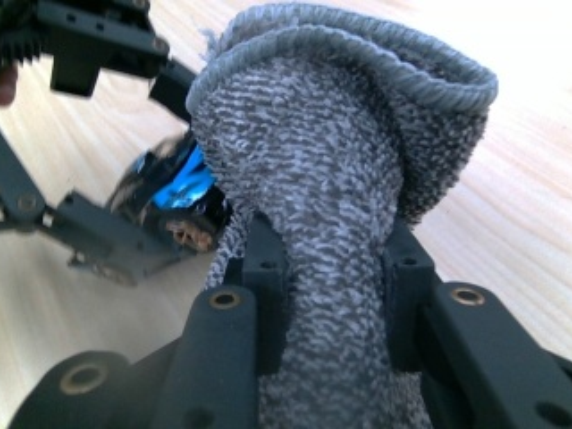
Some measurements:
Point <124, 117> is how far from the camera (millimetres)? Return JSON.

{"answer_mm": 304}

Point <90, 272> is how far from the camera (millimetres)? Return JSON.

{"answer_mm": 229}

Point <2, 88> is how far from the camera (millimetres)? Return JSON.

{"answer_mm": 148}

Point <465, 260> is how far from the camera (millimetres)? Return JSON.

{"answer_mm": 210}

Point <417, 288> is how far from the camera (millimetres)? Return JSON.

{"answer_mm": 75}

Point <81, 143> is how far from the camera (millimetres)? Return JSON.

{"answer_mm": 292}

